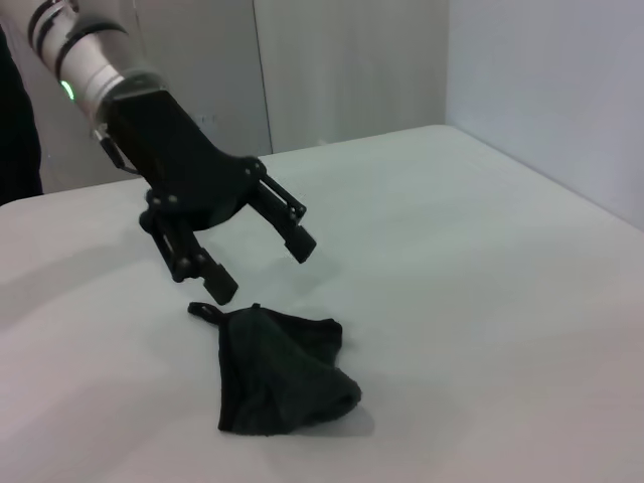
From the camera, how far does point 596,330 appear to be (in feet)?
1.473

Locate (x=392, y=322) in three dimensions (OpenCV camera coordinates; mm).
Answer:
(49, 61, 468)

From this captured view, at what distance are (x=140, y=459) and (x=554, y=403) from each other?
0.845 ft

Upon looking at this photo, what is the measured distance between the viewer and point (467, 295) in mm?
496

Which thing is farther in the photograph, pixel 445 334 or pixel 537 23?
pixel 537 23

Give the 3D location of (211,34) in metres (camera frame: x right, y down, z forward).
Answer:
(-0.385, -0.689, 2.022)

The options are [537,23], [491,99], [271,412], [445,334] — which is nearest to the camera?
[271,412]

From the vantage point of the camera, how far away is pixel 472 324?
0.463m

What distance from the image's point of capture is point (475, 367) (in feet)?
1.380

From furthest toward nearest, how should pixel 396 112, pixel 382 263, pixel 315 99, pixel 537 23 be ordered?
pixel 315 99 > pixel 396 112 > pixel 537 23 > pixel 382 263

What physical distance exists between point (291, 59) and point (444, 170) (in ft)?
4.036

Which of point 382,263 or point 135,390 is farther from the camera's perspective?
point 382,263

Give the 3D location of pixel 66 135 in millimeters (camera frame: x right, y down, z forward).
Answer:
(-829, -343, 1948)

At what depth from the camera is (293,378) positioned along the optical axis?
0.380m

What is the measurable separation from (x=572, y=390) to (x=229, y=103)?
6.275 ft

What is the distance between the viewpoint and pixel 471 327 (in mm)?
459

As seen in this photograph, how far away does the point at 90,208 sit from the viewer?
26.69 inches

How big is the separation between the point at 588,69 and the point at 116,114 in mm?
438

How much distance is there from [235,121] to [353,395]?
1932 mm

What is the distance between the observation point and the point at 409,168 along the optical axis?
724 mm

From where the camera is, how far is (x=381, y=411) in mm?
389

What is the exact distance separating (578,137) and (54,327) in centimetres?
51.7

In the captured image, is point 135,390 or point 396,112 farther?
point 396,112
